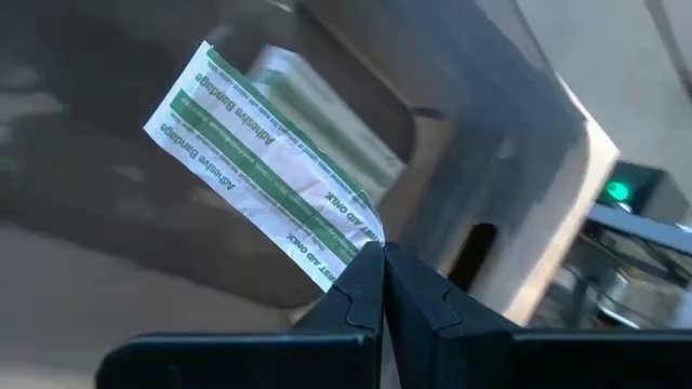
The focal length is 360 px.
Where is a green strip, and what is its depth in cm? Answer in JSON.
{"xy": [186, 107], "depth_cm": 11.3}
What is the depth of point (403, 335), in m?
0.08
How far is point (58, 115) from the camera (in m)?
0.11
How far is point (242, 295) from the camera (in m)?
0.17
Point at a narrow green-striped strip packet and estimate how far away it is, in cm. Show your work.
Pixel: (217, 125)
Edges: (233, 205), (302, 132)
Apparent size = sqrt((302 - 233)**2 + (205 - 132)**2) = 100 px
Physical size ~ 3.4 cm
Depth = focal length * physical size / apparent size = 360 * 3.4 / 100 = 12.2 cm
